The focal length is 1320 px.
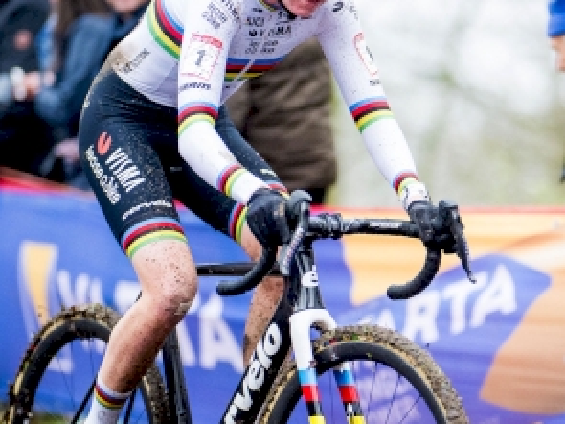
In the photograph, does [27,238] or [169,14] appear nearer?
[169,14]

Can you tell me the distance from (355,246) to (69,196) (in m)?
2.15

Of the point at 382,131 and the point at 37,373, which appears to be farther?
the point at 37,373

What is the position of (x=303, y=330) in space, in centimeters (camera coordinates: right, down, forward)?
(6, 35, 393)

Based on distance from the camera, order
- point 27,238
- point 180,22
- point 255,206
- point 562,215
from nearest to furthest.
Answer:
point 255,206, point 180,22, point 562,215, point 27,238

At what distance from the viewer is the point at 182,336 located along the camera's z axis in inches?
272

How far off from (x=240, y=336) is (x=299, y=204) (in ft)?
9.64

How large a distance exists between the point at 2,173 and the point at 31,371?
11.4 ft

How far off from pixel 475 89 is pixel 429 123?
174 cm

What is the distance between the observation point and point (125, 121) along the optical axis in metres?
4.65

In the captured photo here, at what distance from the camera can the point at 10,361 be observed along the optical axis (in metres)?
8.09

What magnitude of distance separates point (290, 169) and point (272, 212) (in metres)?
3.08

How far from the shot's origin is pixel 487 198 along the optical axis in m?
23.0

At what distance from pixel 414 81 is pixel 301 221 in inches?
701

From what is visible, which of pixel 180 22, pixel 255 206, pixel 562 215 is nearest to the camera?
pixel 255 206

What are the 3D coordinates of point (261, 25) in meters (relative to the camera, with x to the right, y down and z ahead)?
(-0.07, -0.60, 4.33)

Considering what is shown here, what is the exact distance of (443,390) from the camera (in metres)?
3.59

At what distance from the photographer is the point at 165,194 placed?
14.7ft

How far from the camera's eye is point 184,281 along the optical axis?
4.31 m

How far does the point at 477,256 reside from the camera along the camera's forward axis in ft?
19.0

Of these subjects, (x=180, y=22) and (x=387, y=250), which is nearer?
(x=180, y=22)

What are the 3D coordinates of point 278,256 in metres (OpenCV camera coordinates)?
(-0.01, 0.14, 4.26)

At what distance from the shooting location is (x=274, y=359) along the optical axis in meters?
4.13
